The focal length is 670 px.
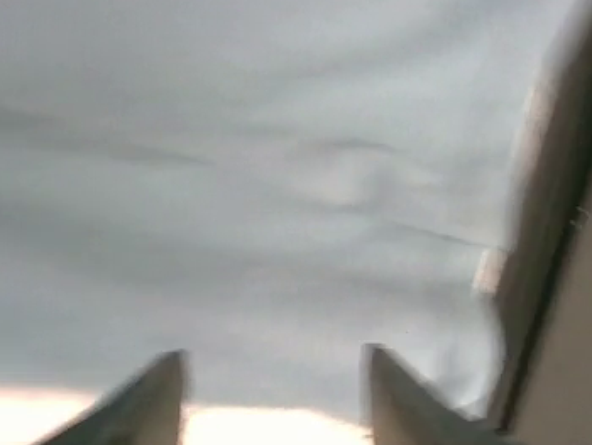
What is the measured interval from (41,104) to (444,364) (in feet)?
0.677

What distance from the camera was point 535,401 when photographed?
325 millimetres

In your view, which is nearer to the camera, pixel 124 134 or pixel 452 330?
pixel 124 134

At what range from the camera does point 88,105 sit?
0.803ft

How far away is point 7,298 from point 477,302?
0.202 meters

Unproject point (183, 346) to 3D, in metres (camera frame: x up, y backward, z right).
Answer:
(-0.052, -0.277, -0.048)

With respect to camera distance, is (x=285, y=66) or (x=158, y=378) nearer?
(x=158, y=378)

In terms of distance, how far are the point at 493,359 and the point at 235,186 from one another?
15.0 cm

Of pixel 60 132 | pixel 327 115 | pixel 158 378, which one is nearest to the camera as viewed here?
pixel 158 378

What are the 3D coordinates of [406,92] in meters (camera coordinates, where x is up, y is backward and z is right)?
(0.051, -0.270, 0.044)

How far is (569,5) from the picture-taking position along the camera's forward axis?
0.276m

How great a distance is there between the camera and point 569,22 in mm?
278

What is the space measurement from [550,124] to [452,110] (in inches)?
1.81

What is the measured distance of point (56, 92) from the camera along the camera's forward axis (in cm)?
24.1

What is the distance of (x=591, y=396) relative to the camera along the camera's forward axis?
1.083ft

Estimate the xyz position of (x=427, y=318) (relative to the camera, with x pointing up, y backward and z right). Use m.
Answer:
(-0.044, -0.300, 0.059)

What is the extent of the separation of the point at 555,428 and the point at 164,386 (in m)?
0.266

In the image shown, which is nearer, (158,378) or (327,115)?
(158,378)

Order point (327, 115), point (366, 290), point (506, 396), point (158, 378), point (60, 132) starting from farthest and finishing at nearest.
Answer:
1. point (506, 396)
2. point (366, 290)
3. point (327, 115)
4. point (60, 132)
5. point (158, 378)

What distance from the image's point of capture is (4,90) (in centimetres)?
23.7

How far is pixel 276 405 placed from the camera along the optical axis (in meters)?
0.295

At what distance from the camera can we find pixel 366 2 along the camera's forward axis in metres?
0.258

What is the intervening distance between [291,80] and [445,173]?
77 mm
